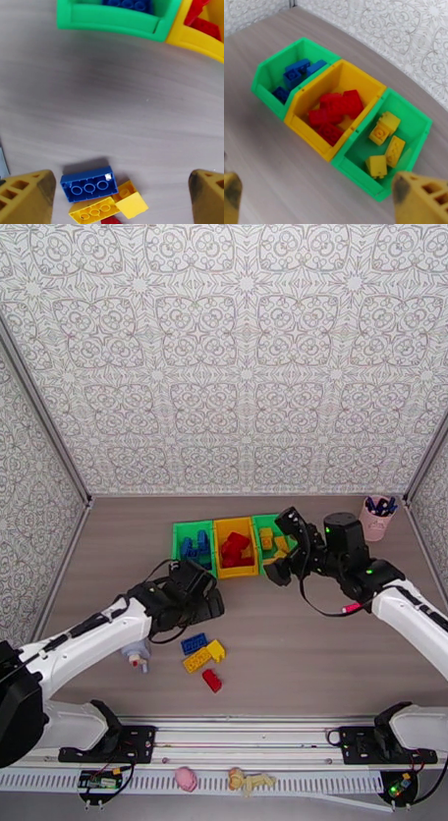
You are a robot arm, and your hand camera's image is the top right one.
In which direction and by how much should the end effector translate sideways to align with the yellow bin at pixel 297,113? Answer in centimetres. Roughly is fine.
About 4 cm to the left.
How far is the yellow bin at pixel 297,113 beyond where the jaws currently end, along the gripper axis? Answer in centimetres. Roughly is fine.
Looks like 23 cm.
